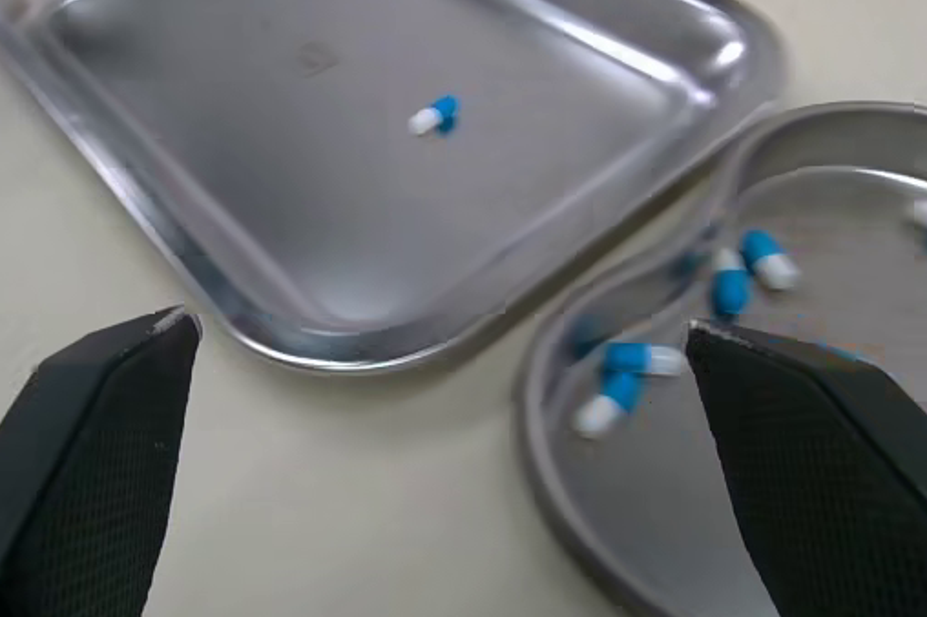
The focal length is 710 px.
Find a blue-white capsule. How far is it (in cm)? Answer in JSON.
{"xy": [763, 256], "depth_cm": 19.7}
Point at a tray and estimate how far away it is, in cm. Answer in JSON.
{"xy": [236, 37], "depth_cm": 30.9}
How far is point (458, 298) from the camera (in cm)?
17.8
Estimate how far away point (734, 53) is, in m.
0.234
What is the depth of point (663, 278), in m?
0.184
